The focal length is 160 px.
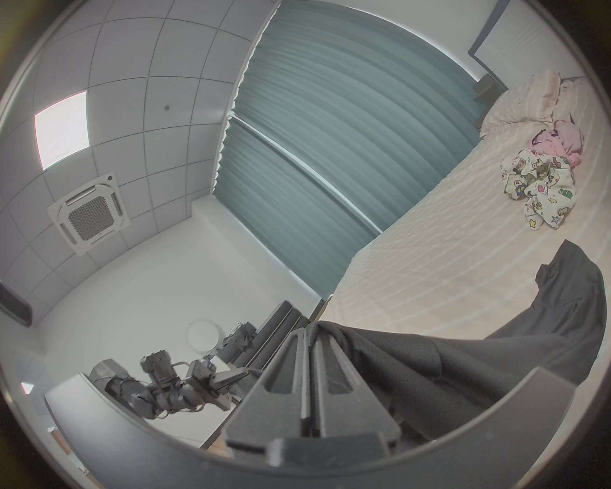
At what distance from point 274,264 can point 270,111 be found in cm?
222.2

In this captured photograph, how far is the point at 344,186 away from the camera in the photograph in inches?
66.89

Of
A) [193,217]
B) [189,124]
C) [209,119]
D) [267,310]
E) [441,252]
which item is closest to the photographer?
[441,252]

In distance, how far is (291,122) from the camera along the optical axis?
1586mm

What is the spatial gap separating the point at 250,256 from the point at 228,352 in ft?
4.797

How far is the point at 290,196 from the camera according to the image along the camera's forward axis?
2.110 meters

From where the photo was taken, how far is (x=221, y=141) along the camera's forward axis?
2.167 metres

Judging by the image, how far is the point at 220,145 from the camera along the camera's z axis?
221.5 cm

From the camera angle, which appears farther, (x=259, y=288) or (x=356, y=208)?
(x=259, y=288)

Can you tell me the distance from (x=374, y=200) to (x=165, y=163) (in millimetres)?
2666

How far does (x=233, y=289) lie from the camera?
250.5 cm

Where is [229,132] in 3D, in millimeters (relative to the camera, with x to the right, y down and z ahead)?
(-1127, -1660, 2037)

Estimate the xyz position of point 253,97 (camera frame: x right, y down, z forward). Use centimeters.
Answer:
(-65.0, -185.7, 159.7)

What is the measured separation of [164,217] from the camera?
2.285m

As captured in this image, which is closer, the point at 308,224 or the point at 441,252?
the point at 441,252

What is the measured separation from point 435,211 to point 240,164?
2481 mm

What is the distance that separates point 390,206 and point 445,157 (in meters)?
0.714

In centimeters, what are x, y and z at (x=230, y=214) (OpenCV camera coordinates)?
(-137.4, -55.0, 286.9)

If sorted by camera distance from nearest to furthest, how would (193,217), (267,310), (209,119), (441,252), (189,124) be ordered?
(441,252) < (189,124) < (209,119) < (267,310) < (193,217)

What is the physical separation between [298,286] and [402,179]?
7.086 ft

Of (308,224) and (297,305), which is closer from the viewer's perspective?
(308,224)

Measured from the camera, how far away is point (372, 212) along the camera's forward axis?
1.693m

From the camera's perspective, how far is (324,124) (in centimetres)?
145.7
